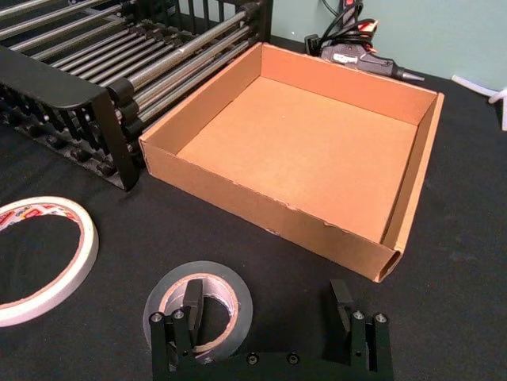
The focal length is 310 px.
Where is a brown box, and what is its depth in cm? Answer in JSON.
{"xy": [310, 147], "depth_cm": 29.5}
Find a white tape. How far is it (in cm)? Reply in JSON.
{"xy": [20, 311], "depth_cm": 18.1}
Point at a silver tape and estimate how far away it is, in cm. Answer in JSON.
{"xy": [224, 286], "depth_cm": 18.8}
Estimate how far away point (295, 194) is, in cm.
25.7
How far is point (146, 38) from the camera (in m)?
0.42
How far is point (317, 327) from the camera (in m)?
0.19
